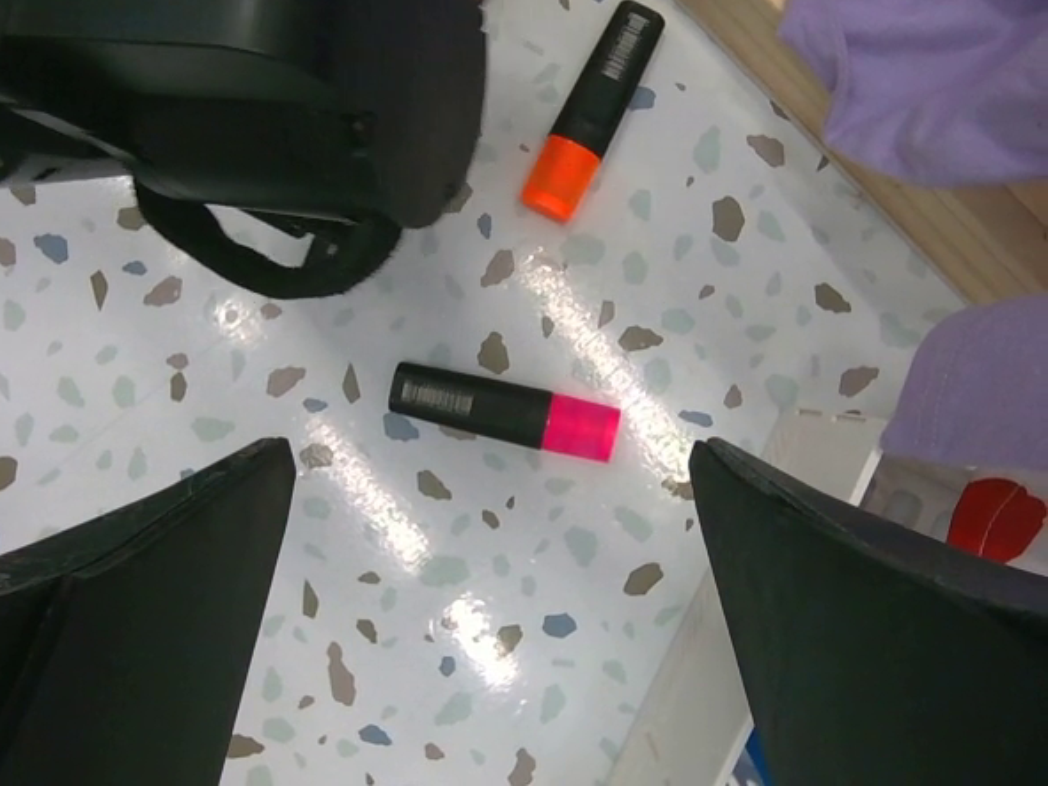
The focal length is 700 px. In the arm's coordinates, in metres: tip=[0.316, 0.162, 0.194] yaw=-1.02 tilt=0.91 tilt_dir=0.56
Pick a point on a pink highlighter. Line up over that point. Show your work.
Pink highlighter: pixel (518, 414)
Going straight down, the gripper lands at: (497, 423)
Offset right in the image ≈ 0.010 m
Offset up in the image ≈ 0.005 m
Image right, in the arm's axes = (cos(yaw), sin(yaw)) = (cos(-1.02), sin(-1.02)) = (0.523, -0.852)
Image up, in the arm's axes = (-sin(yaw), cos(yaw)) = (0.852, 0.523)
Move = offset right × image right + offset up × image up = 0.010 × (0.523, -0.852) + 0.005 × (0.852, 0.523) = (0.009, -0.006) m
Target = tip + move = (0.316, 0.162) + (0.009, -0.006) = (0.325, 0.156) m
Length of the move = √(0.009² + (-0.006)²) = 0.011 m
Already lined up (within 0.02 m)? 0.011 < 0.02, so yes
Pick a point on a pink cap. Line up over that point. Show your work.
Pink cap: pixel (580, 430)
Going straight down, the gripper lands at: (497, 423)
Offset right in the image ≈ 0.038 m
Offset up in the image ≈ -0.002 m
Image right, in the arm's axes = (cos(yaw), sin(yaw)) = (cos(-1.02), sin(-1.02)) = (0.523, -0.852)
Image up, in the arm's axes = (-sin(yaw), cos(yaw)) = (0.852, 0.523)
Move = offset right × image right + offset up × image up = 0.038 × (0.523, -0.852) + (-0.002) × (0.852, 0.523) = (0.018, -0.033) m
Target = tip + move = (0.316, 0.162) + (0.018, -0.033) = (0.334, 0.129) m
Length of the move = √(0.018² + (-0.033)²) = 0.038 m
Already lined up (within 0.02 m)? 0.038 ≥ 0.02, so no
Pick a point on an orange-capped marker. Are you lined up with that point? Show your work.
Orange-capped marker: pixel (596, 103)
Going straight down, the gripper lands at: (497, 423)
Offset right in the image ≈ 0.045 m
Offset up in the image ≈ 0.145 m
Image right, in the arm's axes = (cos(yaw), sin(yaw)) = (cos(-1.02), sin(-1.02)) = (0.523, -0.852)
Image up, in the arm's axes = (-sin(yaw), cos(yaw)) = (0.852, 0.523)
Move = offset right × image right + offset up × image up = 0.045 × (0.523, -0.852) + 0.145 × (0.852, 0.523) = (0.147, 0.037) m
Target = tip + move = (0.316, 0.162) + (0.147, 0.037) = (0.463, 0.199) m
Length of the move = √(0.147² + 0.037²) = 0.152 m
Lined up (within 0.02 m)? 0.152 ≥ 0.02, so no
